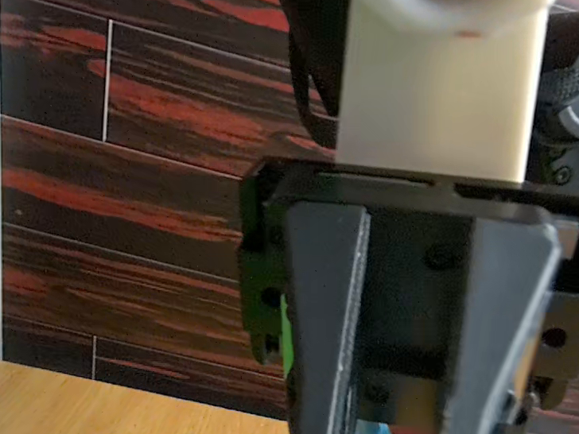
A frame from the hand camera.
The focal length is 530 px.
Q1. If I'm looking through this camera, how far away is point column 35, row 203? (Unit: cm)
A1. 62.3 cm

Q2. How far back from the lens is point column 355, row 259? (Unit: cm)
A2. 12.6 cm

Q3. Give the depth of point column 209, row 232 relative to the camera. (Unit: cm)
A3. 61.0 cm

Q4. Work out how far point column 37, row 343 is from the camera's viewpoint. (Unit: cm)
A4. 66.0 cm

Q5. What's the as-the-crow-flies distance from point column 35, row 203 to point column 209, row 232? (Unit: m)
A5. 0.194 m

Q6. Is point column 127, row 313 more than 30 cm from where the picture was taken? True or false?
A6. True

